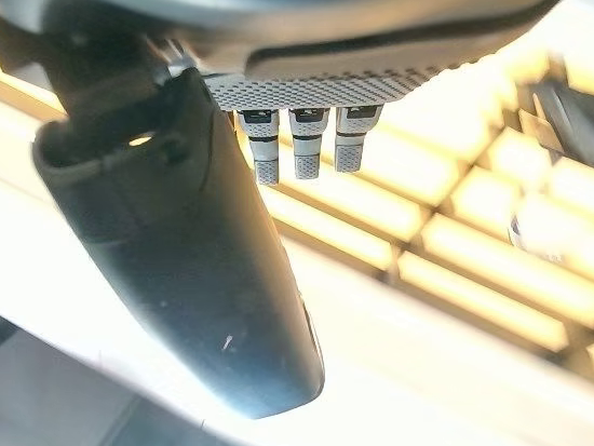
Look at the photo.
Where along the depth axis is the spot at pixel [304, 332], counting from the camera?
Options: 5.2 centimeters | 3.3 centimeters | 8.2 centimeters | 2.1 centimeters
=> 8.2 centimeters
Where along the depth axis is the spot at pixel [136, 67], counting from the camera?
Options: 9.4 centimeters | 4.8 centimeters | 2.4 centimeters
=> 4.8 centimeters
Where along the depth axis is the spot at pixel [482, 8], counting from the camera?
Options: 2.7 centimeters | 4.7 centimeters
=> 4.7 centimeters
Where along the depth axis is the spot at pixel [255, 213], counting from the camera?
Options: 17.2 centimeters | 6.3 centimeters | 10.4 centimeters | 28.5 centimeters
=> 6.3 centimeters
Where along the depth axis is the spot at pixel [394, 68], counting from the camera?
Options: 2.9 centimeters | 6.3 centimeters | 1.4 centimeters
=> 6.3 centimeters
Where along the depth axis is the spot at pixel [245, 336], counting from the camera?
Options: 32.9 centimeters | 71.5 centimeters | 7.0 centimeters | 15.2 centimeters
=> 7.0 centimeters
